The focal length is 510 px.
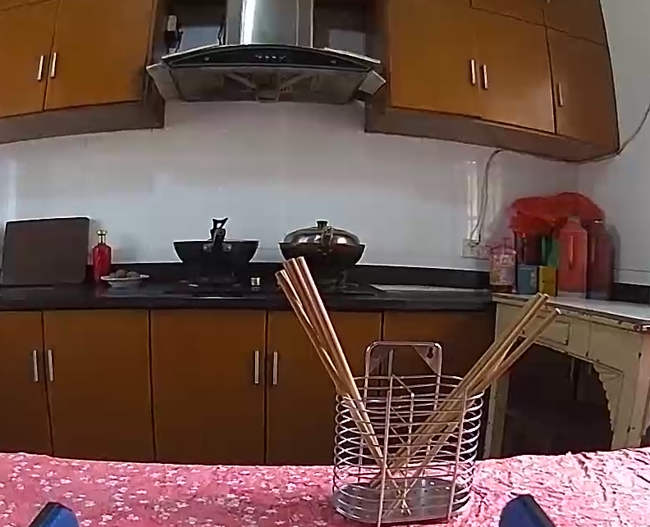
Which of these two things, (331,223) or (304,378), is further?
(331,223)

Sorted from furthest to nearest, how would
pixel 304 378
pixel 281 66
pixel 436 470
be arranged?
pixel 281 66 > pixel 304 378 > pixel 436 470

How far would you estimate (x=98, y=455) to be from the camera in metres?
1.512

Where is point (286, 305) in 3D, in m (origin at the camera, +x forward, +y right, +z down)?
(1.602, -0.123, 0.132)

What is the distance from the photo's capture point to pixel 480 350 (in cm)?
169.4

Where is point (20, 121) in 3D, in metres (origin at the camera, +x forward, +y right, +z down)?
(1.742, -1.205, -0.635)

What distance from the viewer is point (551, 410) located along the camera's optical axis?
1.462 meters

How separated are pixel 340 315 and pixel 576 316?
75.2 cm

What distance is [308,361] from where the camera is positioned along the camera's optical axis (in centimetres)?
161.1

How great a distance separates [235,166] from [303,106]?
0.404 m

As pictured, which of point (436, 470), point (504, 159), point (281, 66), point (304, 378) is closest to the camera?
point (436, 470)

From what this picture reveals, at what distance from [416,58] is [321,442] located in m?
1.489

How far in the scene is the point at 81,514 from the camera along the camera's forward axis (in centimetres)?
40.7

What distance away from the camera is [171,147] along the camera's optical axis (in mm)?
2111

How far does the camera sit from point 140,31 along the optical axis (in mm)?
1730

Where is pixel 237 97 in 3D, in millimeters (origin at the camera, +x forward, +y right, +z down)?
(2093, -361, -731)

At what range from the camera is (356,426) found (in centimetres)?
46.4

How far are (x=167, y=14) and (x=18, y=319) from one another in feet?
4.624

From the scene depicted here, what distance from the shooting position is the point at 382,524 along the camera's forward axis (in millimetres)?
439

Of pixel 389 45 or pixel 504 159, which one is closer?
pixel 389 45

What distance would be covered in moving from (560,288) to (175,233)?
1.661 meters

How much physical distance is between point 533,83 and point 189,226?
159.6cm

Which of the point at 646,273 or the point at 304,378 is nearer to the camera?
the point at 304,378
